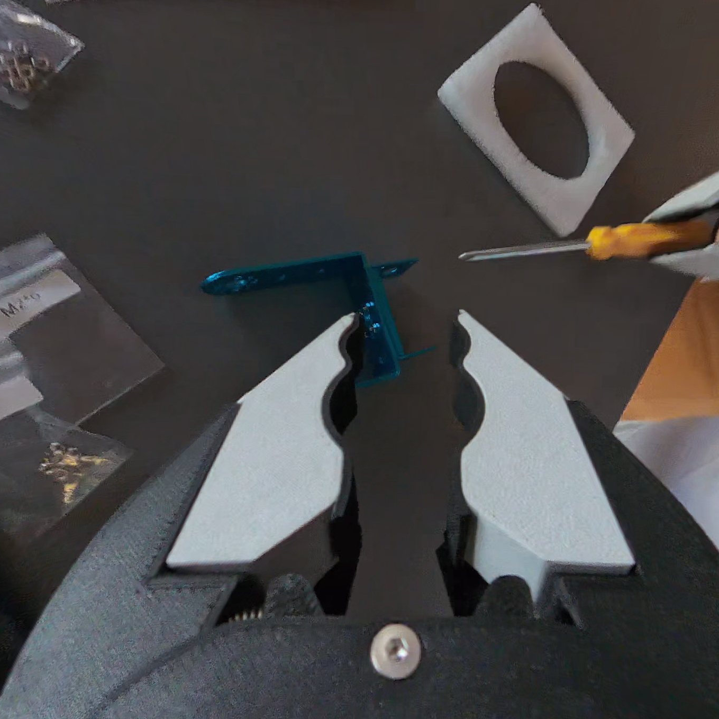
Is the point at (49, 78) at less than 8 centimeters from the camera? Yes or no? no
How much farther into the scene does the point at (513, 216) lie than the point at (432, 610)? 5.9 centimeters
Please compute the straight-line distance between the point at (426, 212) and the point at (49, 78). 16.5 centimeters
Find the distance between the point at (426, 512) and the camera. 19.7 centimeters
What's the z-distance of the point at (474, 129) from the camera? 24.0 centimeters
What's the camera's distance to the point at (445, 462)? 20.5 centimeters
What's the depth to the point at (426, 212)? 22.7 centimeters
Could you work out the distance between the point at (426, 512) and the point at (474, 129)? 21.3 centimeters
